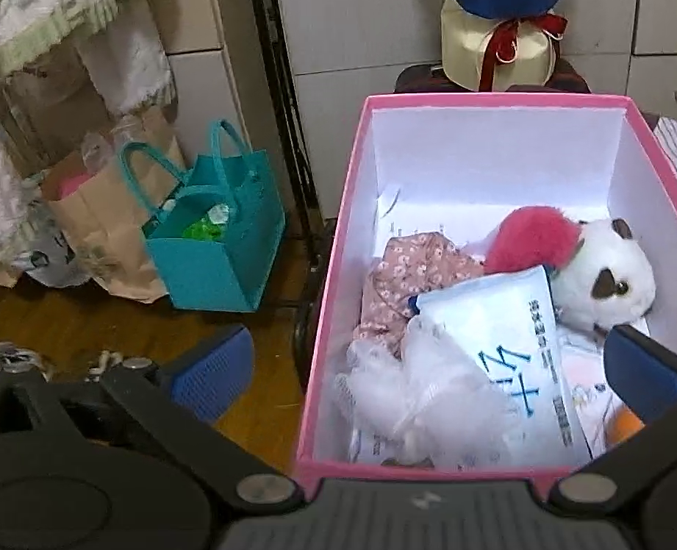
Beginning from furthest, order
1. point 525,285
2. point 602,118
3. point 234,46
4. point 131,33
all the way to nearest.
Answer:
point 234,46, point 131,33, point 602,118, point 525,285

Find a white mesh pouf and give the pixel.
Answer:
(417, 395)

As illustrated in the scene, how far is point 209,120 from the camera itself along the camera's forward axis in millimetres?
1247

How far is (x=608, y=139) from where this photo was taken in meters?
0.377

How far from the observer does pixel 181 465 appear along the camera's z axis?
0.072 meters

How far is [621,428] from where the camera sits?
10.48 inches

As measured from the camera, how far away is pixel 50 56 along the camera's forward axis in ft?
3.507

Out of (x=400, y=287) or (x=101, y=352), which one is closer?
(x=400, y=287)

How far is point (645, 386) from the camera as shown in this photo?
10.3 centimetres

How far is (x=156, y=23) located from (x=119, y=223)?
0.450 meters

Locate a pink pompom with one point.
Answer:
(528, 237)

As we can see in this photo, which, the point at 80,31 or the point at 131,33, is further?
the point at 131,33

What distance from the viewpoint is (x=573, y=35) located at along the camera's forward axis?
3.025 feet

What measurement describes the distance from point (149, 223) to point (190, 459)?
3.444ft

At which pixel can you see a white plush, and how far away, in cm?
(609, 278), 29.3 cm

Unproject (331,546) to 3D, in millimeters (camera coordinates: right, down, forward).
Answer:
(-2, 31, 56)

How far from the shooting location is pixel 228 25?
1.094m

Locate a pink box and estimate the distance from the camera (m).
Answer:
[337, 278], 0.282 m

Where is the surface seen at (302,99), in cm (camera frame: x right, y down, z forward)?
(-7.8, -35.1, 107.2)

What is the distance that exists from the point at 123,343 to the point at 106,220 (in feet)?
1.274

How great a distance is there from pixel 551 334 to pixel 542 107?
187 mm
